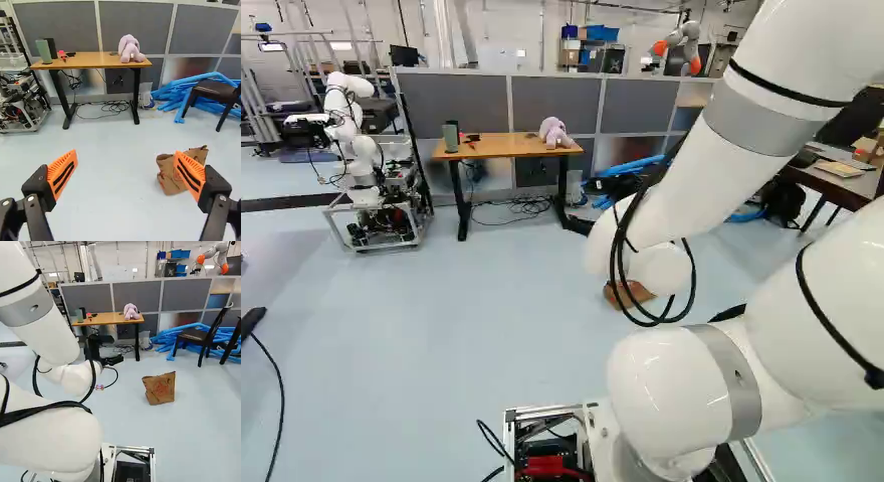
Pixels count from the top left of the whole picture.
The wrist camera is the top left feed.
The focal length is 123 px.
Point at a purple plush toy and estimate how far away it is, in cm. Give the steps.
Position in the image: (131, 49)
Endpoints: (124, 35), (133, 60)
Size in the image = √((133 - 124)² + (60 - 35)²) = 27 px
Physical size ≈ 23.6 cm
Depth = focal length · physical size / size in the image = 123 · 23.6 / 27 = 107.5 cm
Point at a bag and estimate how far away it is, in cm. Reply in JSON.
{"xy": [170, 180], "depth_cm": 87.7}
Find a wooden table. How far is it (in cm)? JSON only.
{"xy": [91, 62], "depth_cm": 116.3}
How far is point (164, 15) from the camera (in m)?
1.33
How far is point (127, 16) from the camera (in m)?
1.30
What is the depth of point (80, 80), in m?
1.68
